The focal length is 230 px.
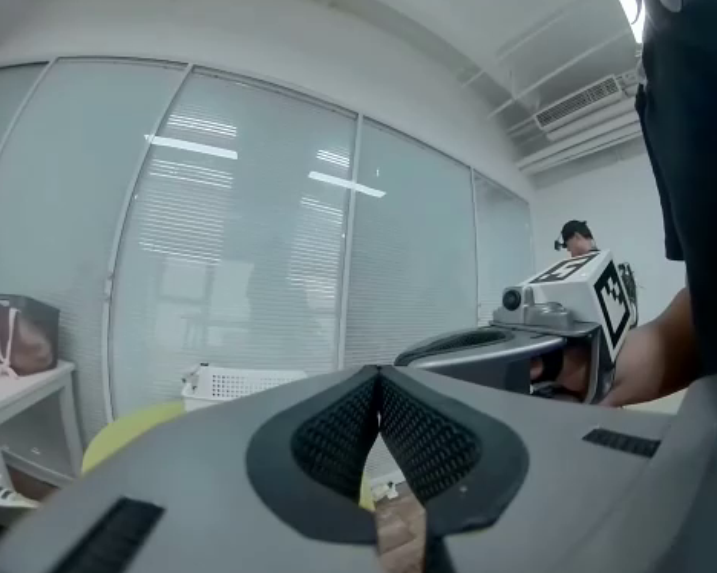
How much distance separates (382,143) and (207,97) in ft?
3.503

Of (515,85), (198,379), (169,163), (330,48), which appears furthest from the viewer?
(515,85)

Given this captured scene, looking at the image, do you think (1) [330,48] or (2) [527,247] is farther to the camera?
(2) [527,247]

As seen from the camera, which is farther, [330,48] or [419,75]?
[419,75]

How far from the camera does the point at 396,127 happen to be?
1328 millimetres

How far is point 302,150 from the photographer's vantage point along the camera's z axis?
1093 mm

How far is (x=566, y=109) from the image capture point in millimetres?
1310

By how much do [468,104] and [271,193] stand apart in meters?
2.168

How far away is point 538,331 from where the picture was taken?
0.443ft

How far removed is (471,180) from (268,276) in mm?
1675

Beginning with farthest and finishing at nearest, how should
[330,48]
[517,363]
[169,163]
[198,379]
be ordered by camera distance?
[330,48] > [169,163] > [198,379] > [517,363]

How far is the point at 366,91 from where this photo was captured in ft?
4.174

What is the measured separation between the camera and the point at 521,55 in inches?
46.18

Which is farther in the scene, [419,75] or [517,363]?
[419,75]

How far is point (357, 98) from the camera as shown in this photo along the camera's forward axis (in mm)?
1239

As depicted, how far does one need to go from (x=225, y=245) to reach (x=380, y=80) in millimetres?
1603

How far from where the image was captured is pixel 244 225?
98.4 centimetres

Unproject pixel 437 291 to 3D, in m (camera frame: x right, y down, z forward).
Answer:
(0.493, 0.041, 1.406)

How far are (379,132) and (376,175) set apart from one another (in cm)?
34.1

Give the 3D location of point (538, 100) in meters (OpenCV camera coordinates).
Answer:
(1.907, -1.924, 1.542)

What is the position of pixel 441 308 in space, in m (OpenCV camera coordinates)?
(0.526, 0.150, 1.418)

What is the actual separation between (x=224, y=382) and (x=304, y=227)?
0.743 metres

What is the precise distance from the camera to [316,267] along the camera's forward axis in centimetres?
111.6
